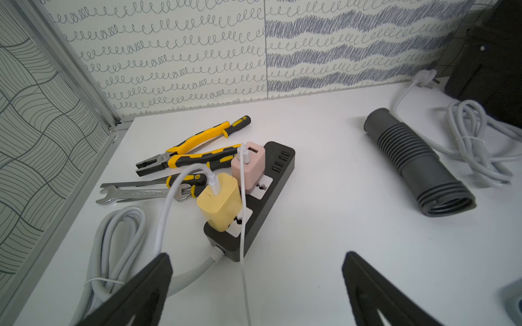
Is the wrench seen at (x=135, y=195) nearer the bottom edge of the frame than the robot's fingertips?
no
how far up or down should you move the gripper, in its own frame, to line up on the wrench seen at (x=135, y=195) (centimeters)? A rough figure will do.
down 7
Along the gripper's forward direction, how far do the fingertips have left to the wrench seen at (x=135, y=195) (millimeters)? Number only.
149
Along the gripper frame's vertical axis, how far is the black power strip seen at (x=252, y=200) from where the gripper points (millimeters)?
down 47
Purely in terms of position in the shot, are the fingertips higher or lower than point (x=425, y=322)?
higher
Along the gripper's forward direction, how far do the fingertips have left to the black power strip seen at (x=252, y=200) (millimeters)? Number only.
105
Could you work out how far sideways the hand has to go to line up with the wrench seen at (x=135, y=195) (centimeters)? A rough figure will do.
left 17
